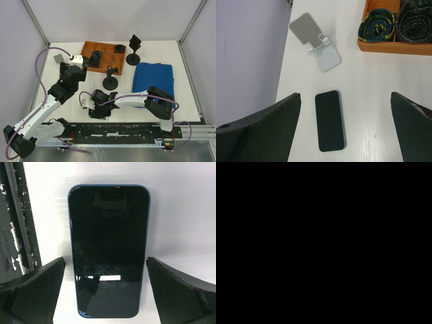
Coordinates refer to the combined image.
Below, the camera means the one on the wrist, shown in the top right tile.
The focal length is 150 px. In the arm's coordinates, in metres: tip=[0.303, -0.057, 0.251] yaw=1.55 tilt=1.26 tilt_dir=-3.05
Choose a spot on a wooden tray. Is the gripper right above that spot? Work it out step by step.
Wooden tray: pixel (425, 50)
Where the gripper would land: (378, 118)
Error right in the picture ≈ 0.121 m
Error up in the picture ≈ 0.142 m
Picture right, in the arm's axes = (cos(yaw), sin(yaw)) = (cos(1.55), sin(1.55)) = (0.021, 1.000)
Picture up, in the arm's axes = (-sin(yaw), cos(yaw)) = (-1.000, 0.021)
Move = error right · picture right + error up · picture up = 0.121 · (0.021, 1.000) + 0.142 · (-1.000, 0.021) = (-0.139, 0.124) m
Target = tip + move = (0.303, -0.057) + (-0.139, 0.124) = (0.164, 0.067) m
Distance to move = √((-0.139)² + 0.124²) = 0.186 m
Lined up (within 0.02 m)? 0.186 ≥ 0.02, so no
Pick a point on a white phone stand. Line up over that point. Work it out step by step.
White phone stand: pixel (314, 41)
Where the gripper would land: (378, 118)
Error right in the picture ≈ -0.147 m
Error up in the picture ≈ 0.203 m
Picture right, in the arm's axes = (cos(yaw), sin(yaw)) = (cos(1.55), sin(1.55)) = (0.021, 1.000)
Picture up, in the arm's axes = (-sin(yaw), cos(yaw)) = (-1.000, 0.021)
Move = error right · picture right + error up · picture up = -0.147 · (0.021, 1.000) + 0.203 · (-1.000, 0.021) = (-0.206, -0.143) m
Target = tip + move = (0.303, -0.057) + (-0.206, -0.143) = (0.097, -0.200) m
Distance to move = √((-0.206)² + (-0.143)²) = 0.251 m
Already lined up (within 0.02 m)? 0.251 ≥ 0.02, so no
